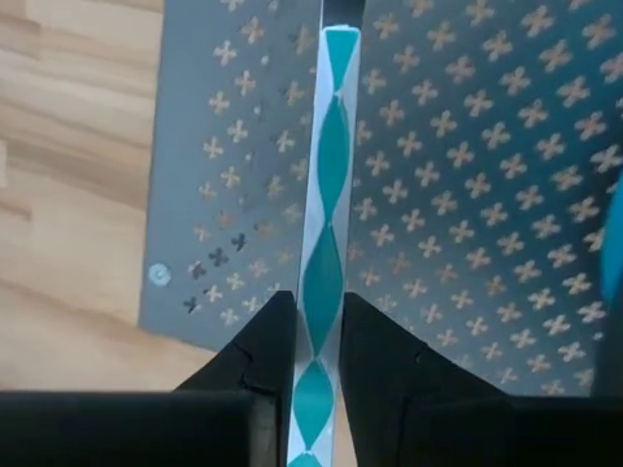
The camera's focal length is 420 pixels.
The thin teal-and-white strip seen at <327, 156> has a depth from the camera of 3.7 inches.
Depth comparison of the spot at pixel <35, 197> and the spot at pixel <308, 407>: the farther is the spot at pixel <35, 197>.
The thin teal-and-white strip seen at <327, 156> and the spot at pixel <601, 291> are 4.2 inches apart.
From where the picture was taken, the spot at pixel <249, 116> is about 5.4 inches away.
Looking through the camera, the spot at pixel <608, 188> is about 5.1 inches away.
